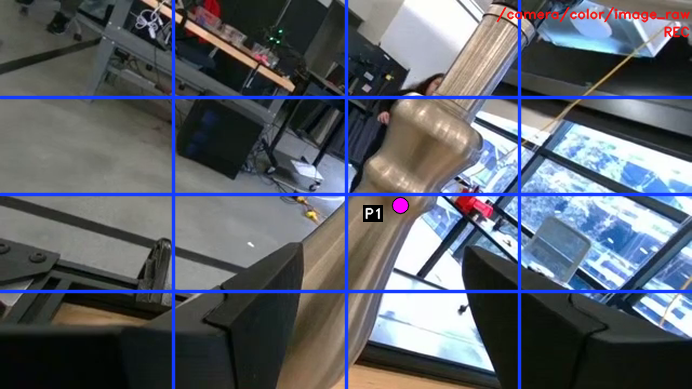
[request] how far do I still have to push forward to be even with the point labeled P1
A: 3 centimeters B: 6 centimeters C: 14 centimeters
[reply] A
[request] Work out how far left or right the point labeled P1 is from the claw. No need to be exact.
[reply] right 1 centimeter
